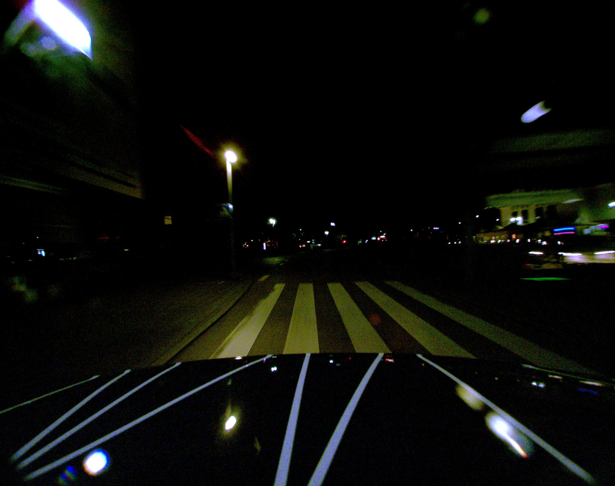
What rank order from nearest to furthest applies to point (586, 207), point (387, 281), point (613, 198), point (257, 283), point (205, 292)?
1. point (205, 292)
2. point (387, 281)
3. point (257, 283)
4. point (613, 198)
5. point (586, 207)

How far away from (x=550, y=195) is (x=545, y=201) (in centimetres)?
27

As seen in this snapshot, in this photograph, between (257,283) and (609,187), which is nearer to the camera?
(257,283)

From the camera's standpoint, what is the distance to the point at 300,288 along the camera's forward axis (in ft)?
25.2

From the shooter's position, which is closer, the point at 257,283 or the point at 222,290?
the point at 222,290

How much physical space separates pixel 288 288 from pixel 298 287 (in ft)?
1.38

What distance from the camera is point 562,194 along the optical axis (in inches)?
297

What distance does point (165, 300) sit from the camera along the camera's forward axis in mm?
6524

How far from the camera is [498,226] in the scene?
3599 centimetres

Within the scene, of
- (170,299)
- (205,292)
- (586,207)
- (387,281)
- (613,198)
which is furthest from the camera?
(586,207)

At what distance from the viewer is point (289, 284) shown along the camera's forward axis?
8.49 meters

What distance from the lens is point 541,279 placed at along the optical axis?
21.3 feet

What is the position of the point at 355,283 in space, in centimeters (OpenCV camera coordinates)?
(170, 138, 792)

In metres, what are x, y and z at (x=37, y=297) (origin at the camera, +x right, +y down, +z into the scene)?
(-6.81, 1.29, 5.41)

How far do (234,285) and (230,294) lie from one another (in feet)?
4.92

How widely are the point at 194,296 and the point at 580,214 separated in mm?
43906

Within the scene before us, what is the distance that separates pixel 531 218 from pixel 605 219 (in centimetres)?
707

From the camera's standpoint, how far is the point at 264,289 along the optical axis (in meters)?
7.66

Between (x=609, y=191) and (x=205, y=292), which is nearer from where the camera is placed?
(x=205, y=292)

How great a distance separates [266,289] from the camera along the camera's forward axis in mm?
7703

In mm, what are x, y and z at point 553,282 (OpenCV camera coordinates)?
(6929, 1041, 6119)

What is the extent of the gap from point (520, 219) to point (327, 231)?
1518 inches

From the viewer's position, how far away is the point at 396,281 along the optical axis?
25.6ft
